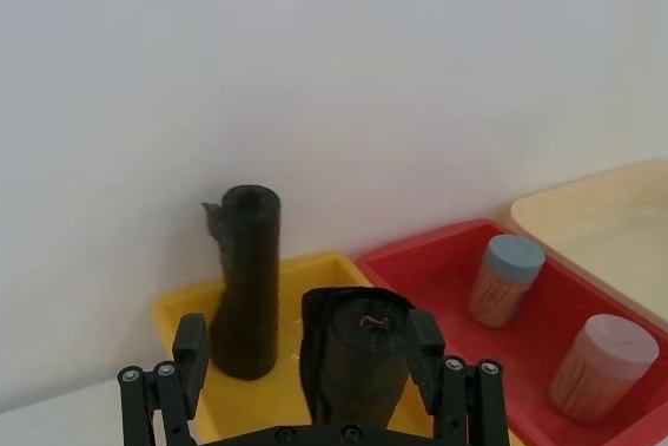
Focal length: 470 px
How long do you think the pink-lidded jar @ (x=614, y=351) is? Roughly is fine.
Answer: 4 inches
